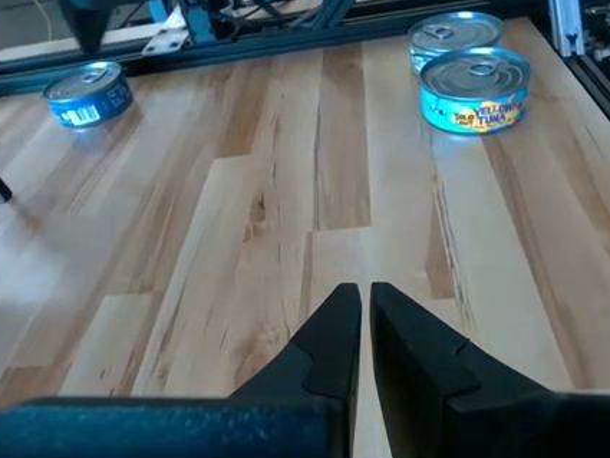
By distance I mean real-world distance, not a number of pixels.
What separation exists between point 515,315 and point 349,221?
0.396 feet

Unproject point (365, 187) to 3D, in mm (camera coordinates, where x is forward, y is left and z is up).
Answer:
(336, -44, 30)

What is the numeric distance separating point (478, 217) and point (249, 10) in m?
0.427

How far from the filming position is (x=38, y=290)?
32.5cm

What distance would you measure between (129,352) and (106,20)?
291 millimetres

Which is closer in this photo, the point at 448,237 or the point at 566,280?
the point at 566,280

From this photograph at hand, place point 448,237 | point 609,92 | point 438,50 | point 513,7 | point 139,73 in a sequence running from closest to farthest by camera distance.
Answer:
point 448,237
point 609,92
point 438,50
point 513,7
point 139,73

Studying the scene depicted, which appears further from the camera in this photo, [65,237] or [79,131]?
[79,131]

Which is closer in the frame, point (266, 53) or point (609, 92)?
point (609, 92)

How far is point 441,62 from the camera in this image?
387mm

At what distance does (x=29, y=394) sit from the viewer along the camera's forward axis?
0.263 m

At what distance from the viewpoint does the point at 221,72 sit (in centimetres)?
53.3

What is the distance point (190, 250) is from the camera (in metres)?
0.324

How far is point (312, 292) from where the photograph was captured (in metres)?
0.275

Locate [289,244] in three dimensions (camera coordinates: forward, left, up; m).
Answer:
(0.309, 0.010, -0.010)

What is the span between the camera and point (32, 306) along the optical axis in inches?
12.37

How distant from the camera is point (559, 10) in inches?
16.57

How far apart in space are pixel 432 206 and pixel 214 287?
152 mm

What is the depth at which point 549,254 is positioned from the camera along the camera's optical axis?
0.851 ft

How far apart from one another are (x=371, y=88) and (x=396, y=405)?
1.305 ft

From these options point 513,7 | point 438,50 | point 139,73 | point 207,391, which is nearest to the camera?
point 207,391

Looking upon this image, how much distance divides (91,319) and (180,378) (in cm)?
8.4

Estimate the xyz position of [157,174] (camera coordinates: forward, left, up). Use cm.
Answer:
(40.3, 12.6, 4.7)
